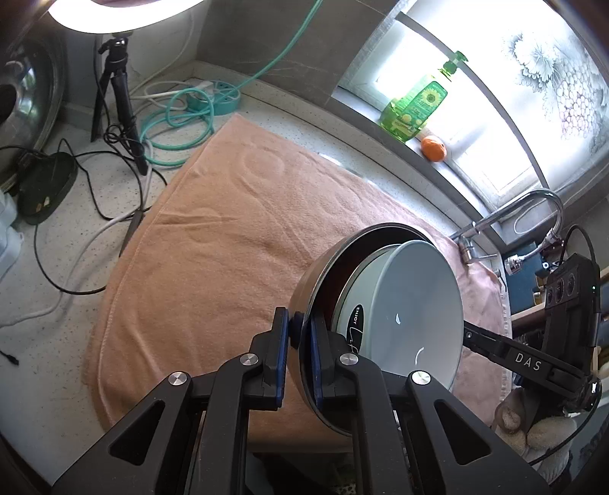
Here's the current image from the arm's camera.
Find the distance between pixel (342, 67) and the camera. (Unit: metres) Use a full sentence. The range from the camera to pixel (342, 67) is 0.372 metres.
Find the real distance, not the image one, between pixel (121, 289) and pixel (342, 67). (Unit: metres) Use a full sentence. Between pixel (121, 289) and pixel (342, 67), the distance is 0.538 metres.
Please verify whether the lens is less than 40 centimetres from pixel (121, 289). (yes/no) yes
